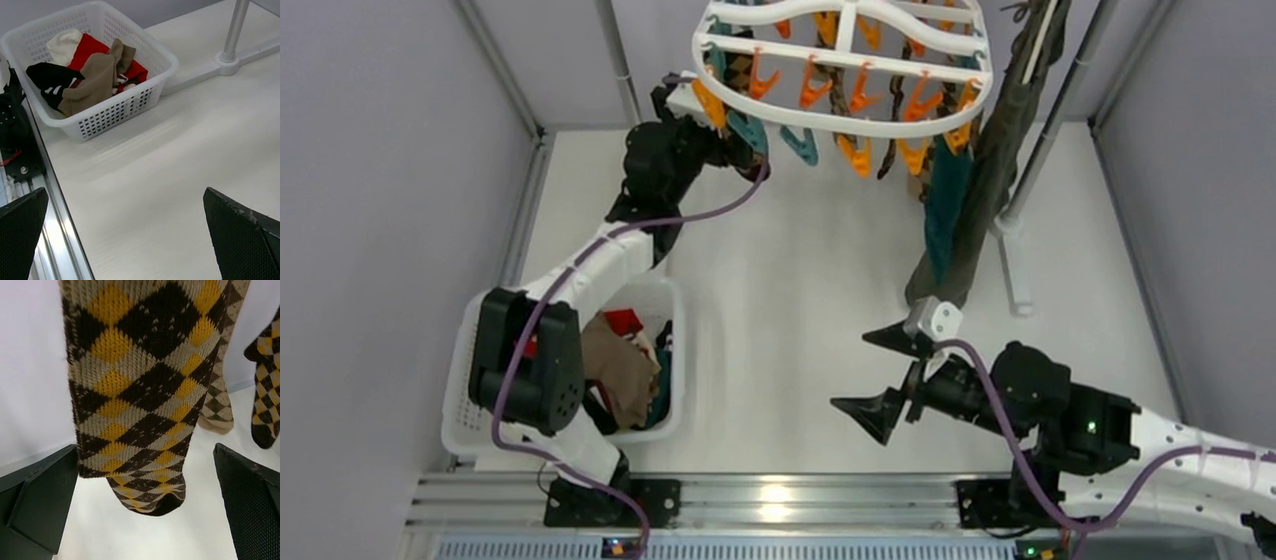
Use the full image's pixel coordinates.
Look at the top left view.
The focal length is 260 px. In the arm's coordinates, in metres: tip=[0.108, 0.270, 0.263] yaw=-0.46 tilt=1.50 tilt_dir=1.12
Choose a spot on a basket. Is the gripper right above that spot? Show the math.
Basket: at (112, 110)
Spot straight below the gripper: (141, 279)
Offset right in the image ≈ -0.042 m
Offset up in the image ≈ 0.266 m
Image right, in the arm's axes = (cos(yaw), sin(yaw)) = (cos(-0.46), sin(-0.46)) = (0.896, -0.444)
Image up, in the arm's axes = (-sin(yaw), cos(yaw)) = (0.444, 0.896)
Move = offset right * image right + offset up * image up = -0.042 * (0.896, -0.444) + 0.266 * (0.444, 0.896) = (0.080, 0.257) m
Target = tip + move = (0.108, 0.270) + (0.080, 0.257) = (0.188, 0.527) m
Distance to move = sqrt(0.080^2 + 0.257^2) = 0.269 m
Lined up (within 0.02 m)? 0.269 >= 0.02, so no
